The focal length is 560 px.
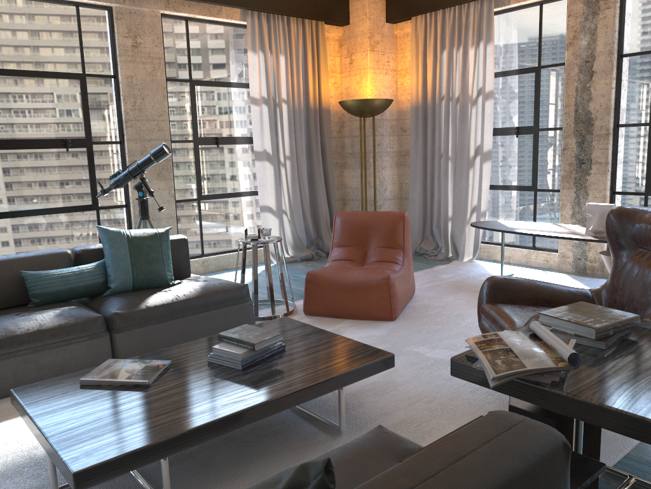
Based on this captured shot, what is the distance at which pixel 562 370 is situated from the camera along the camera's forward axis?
1.73 metres

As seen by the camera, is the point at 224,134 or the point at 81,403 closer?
the point at 81,403

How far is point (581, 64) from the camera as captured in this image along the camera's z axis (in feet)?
17.6

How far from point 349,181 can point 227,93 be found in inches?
76.9

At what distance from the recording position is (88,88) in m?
5.31

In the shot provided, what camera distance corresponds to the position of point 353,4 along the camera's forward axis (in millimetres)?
6836

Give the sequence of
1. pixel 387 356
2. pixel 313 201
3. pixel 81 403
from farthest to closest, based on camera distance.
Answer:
pixel 313 201
pixel 387 356
pixel 81 403

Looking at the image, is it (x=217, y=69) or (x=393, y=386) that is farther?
(x=217, y=69)

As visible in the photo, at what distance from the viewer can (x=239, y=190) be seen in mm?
6495

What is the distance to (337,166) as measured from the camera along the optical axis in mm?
7320

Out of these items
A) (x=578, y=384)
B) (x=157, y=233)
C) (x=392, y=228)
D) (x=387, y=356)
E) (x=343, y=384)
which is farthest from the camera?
(x=392, y=228)

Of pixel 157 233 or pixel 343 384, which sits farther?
pixel 157 233

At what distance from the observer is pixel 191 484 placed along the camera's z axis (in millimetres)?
2247

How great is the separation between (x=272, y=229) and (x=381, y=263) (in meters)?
2.27

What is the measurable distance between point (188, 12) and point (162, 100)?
36.9 inches

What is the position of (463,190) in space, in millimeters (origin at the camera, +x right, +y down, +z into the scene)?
(1522, -601, 6234)

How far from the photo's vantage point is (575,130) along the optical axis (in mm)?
5485

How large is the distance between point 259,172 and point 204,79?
3.78 feet

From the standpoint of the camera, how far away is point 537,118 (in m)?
5.85

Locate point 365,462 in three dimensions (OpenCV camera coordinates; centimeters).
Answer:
(12, 65, 168)

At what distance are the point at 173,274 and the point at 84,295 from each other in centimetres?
70

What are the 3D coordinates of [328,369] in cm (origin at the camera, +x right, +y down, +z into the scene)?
(2, 57, 257)

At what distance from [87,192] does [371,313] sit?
3.03 metres
